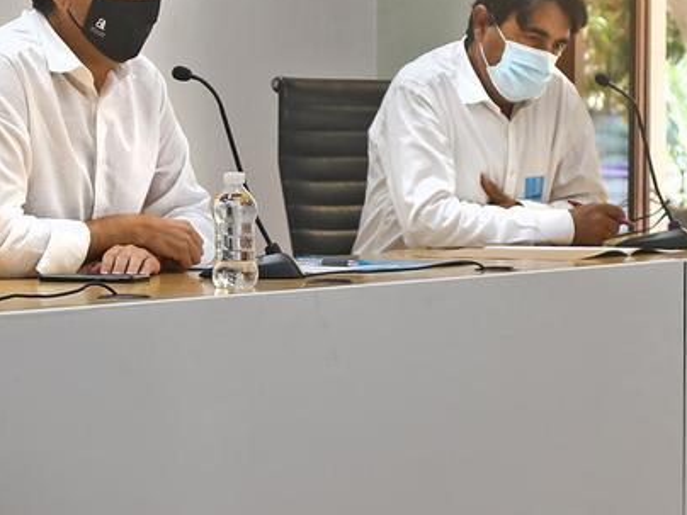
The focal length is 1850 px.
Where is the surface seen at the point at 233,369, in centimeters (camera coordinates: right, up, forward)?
(-11, -11, 181)

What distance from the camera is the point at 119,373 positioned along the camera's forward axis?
1.70m

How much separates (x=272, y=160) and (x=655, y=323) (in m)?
2.39

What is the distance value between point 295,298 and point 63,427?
332mm

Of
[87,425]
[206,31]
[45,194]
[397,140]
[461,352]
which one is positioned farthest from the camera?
[206,31]

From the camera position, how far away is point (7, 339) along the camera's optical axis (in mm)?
1598

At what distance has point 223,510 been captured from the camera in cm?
179

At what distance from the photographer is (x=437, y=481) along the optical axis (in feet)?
6.75

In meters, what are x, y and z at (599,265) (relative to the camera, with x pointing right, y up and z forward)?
(0.33, -0.01, 2.39)

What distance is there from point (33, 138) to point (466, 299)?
930 mm

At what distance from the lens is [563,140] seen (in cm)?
397

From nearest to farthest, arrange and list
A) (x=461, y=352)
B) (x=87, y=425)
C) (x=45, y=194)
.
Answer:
(x=87, y=425)
(x=461, y=352)
(x=45, y=194)

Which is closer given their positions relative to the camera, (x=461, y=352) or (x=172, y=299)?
(x=172, y=299)

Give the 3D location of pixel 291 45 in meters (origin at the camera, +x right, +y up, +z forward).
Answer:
(-0.14, 0.55, 4.83)

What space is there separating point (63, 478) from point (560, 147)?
97.3 inches

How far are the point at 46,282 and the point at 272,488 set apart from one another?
466 mm

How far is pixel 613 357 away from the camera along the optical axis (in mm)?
2368

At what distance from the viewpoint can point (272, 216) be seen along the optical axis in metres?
4.76

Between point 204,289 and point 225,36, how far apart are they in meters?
2.71

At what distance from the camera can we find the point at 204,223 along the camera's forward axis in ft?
9.91

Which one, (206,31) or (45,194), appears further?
(206,31)

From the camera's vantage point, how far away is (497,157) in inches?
150
